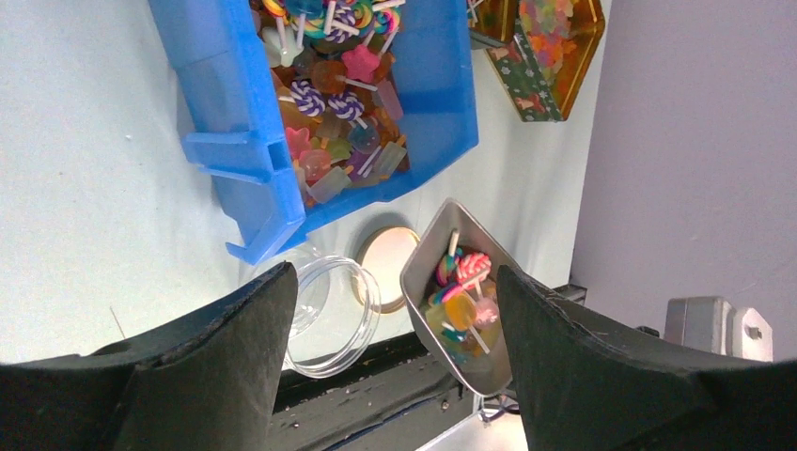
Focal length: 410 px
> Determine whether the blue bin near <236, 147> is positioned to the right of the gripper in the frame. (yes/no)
No
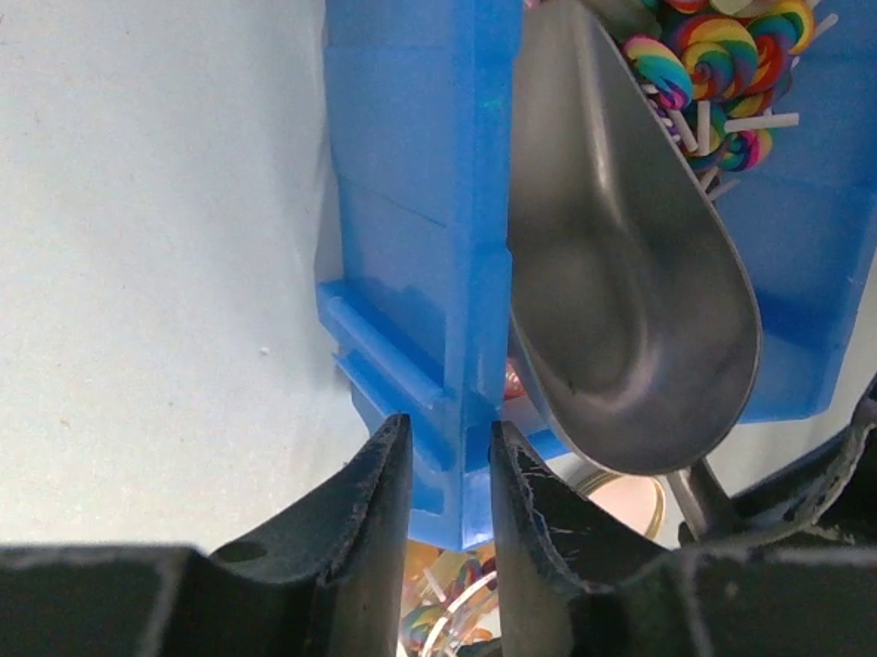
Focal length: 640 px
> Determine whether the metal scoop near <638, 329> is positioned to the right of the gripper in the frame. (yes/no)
Yes
